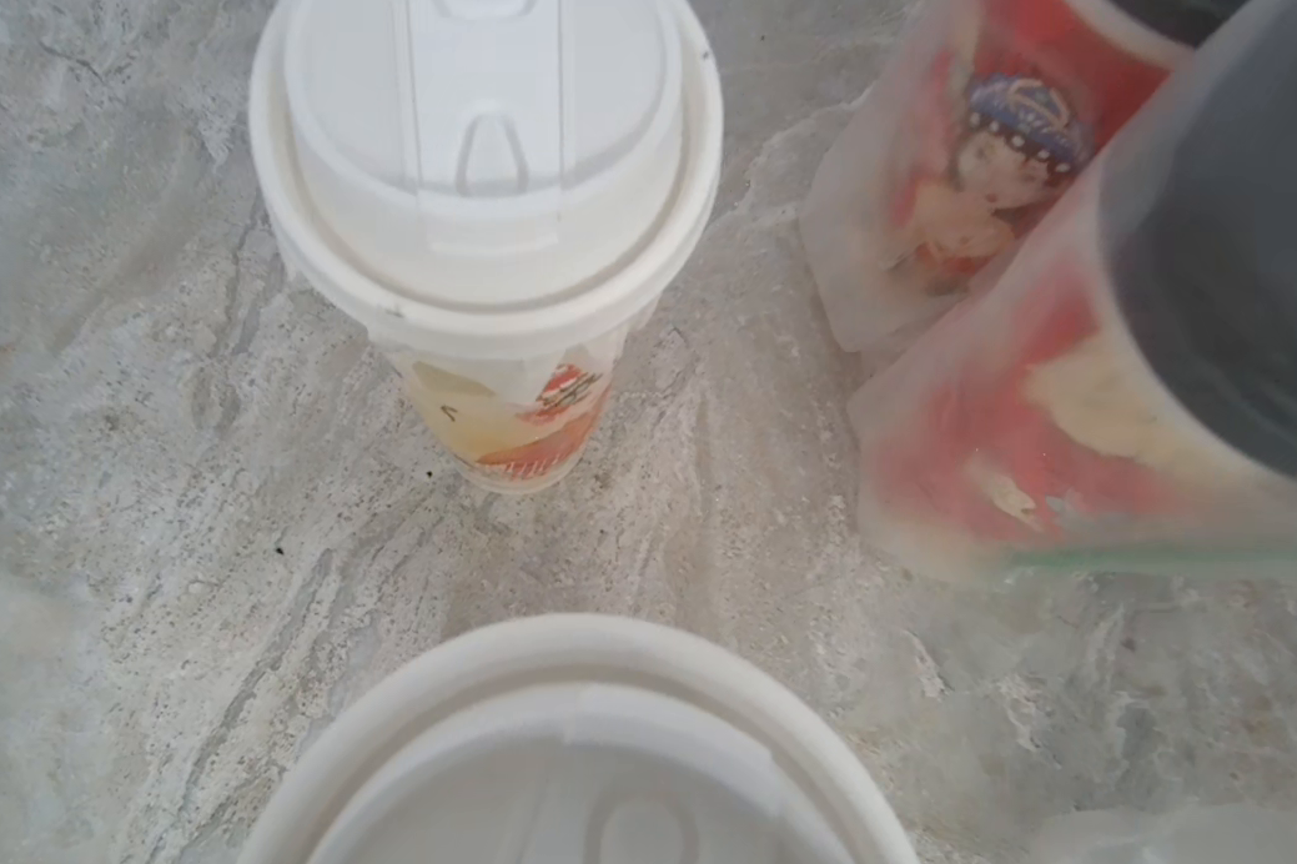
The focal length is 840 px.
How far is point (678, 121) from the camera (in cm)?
15.0
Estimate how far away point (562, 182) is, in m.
0.143
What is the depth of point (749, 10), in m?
0.373
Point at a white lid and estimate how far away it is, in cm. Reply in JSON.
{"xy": [486, 100], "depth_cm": 14.5}
